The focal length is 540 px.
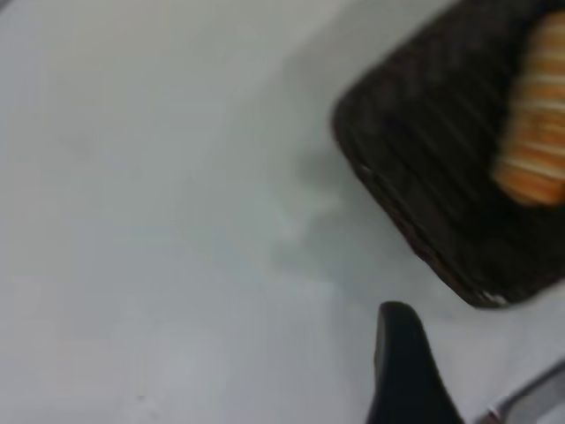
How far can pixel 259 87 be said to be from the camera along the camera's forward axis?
48.9cm

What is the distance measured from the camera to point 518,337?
1.549 ft

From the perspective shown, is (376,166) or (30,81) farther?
(30,81)

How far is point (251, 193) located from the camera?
49.7cm

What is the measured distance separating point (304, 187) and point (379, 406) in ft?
1.338

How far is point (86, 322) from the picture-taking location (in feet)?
1.731

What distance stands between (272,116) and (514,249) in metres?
0.236

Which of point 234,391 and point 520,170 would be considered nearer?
point 520,170

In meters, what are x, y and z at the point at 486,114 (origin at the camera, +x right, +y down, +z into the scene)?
(0.166, -0.087, 0.457)

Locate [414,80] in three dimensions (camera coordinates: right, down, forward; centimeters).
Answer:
(10.3, -11.2, 44.2)

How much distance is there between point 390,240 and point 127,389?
28.9 centimetres

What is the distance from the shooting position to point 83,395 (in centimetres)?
53.2

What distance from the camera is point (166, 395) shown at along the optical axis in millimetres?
520

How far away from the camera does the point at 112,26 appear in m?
0.503

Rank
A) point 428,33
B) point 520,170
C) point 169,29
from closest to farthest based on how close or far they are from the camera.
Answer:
point 428,33 → point 520,170 → point 169,29

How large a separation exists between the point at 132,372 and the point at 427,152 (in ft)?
1.126

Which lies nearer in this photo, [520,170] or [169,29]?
[520,170]

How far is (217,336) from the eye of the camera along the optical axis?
510 millimetres

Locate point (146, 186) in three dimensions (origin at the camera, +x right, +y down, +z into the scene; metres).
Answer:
(-0.134, -0.030, 0.510)

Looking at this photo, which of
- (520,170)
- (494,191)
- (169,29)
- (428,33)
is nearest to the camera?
(428,33)

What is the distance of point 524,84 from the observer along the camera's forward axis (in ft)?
1.359

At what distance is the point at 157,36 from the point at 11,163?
0.188 m

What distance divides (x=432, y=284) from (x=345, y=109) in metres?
0.188
